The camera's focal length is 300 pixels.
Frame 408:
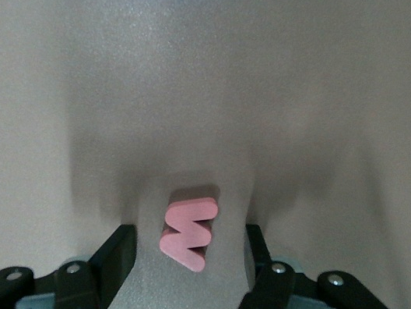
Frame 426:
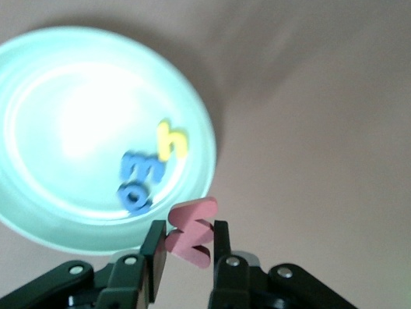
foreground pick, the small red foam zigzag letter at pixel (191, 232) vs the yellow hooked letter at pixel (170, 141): small red foam zigzag letter
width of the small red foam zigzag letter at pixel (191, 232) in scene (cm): 1.9
